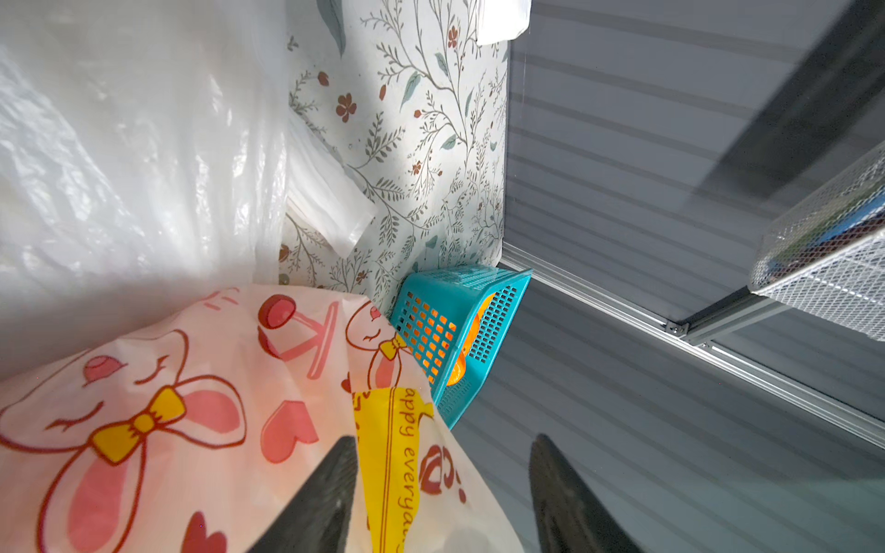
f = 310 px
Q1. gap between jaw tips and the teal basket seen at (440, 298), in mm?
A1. roughly 244 millimeters

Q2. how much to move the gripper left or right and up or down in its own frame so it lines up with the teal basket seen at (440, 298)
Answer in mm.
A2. 1 millimeter left, 85 millimeters down

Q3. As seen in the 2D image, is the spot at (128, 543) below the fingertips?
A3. yes

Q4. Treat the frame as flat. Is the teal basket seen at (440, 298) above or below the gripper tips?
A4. above

